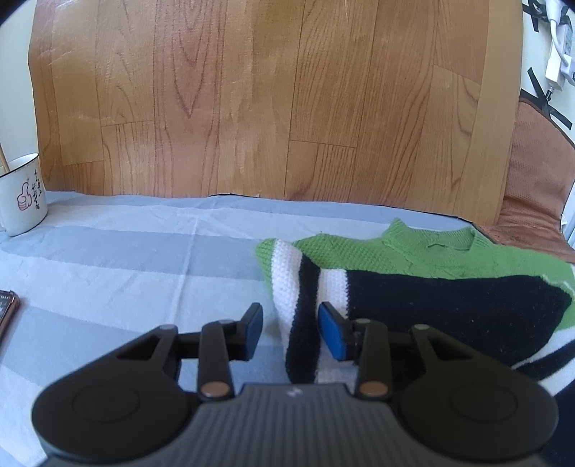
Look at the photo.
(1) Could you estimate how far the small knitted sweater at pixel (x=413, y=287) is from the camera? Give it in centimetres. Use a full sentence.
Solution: Measured from the camera, the small knitted sweater at pixel (x=413, y=287) is 18.3 centimetres away.
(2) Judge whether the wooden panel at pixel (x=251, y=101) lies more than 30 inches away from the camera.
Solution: No.
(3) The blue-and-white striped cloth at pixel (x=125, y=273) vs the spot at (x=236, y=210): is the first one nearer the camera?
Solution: Yes.
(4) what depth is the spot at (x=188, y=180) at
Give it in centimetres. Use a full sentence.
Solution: The spot at (x=188, y=180) has a depth from the camera of 31.8 centimetres.
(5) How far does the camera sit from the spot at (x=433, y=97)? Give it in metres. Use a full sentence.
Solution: The distance from the camera to the spot at (x=433, y=97) is 0.277 metres.
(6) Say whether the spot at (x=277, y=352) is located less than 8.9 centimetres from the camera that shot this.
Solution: No.
